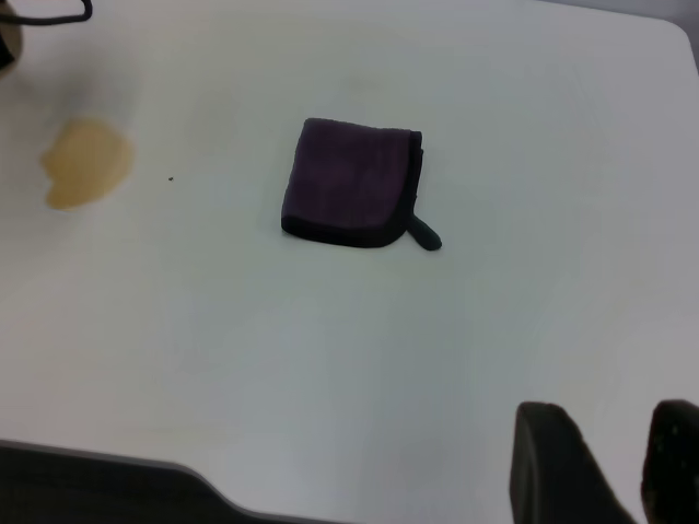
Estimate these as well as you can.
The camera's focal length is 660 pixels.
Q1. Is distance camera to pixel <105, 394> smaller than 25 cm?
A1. Nope.

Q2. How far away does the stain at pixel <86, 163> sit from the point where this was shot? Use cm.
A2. 58.5

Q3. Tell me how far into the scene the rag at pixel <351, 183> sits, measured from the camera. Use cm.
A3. 58.0

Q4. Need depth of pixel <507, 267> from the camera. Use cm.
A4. 56.5

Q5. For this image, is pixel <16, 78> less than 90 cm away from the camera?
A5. Yep.

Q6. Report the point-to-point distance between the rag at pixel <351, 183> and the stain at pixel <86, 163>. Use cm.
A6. 23.2

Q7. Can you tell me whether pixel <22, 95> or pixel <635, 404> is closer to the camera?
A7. pixel <635, 404>

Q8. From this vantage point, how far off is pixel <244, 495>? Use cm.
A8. 44.7

